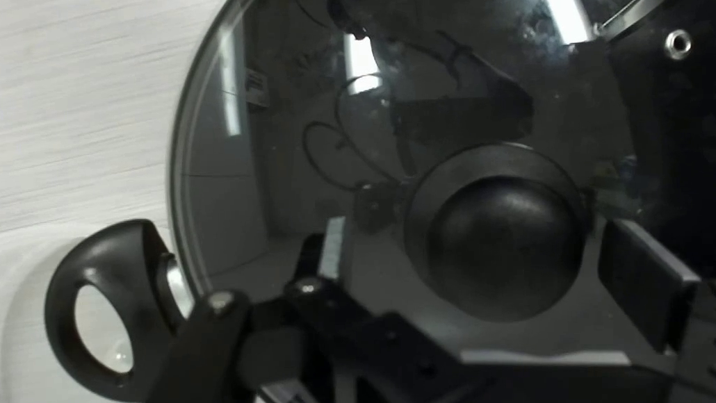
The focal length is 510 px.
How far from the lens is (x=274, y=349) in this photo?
11.5 cm

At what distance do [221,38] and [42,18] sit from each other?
18.4 cm

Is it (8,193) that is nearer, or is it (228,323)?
(228,323)

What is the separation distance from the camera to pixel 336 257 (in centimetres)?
13.4

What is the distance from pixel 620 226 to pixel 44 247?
0.341 m

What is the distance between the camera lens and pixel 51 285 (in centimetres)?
22.5

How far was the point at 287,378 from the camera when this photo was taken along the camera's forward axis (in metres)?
0.120

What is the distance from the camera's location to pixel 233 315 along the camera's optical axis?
0.357ft

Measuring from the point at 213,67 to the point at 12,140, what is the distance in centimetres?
20.9

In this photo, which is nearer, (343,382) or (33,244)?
(343,382)

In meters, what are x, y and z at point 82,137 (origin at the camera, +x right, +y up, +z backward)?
(-0.169, 0.039, -0.321)

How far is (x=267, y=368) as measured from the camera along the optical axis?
0.115m

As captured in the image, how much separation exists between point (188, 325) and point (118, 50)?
0.252 metres

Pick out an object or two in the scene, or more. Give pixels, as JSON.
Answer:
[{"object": "pot", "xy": [104, 310]}, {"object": "lid", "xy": [491, 105]}]

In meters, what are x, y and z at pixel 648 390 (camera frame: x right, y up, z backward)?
(0.051, -0.033, -0.088)

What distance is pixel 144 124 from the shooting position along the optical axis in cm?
31.4

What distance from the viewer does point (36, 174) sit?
1.083 ft

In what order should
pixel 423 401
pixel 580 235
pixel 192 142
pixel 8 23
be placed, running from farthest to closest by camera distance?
pixel 8 23
pixel 192 142
pixel 580 235
pixel 423 401
